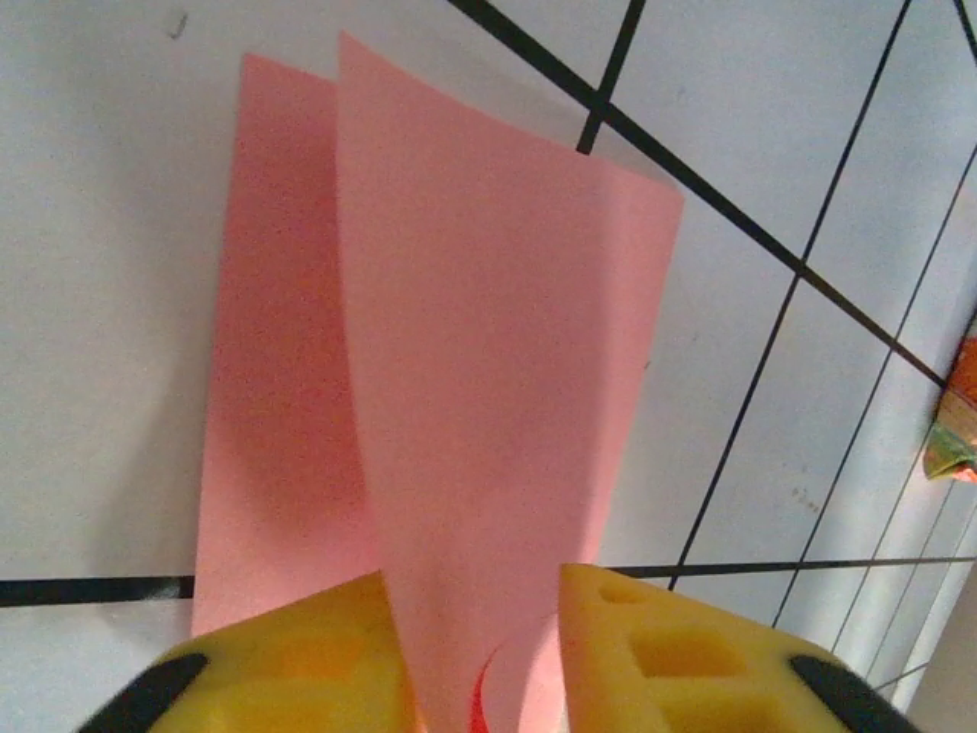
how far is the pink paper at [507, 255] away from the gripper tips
5.7 centimeters.
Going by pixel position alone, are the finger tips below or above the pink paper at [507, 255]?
Below.
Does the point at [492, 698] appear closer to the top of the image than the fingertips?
No.
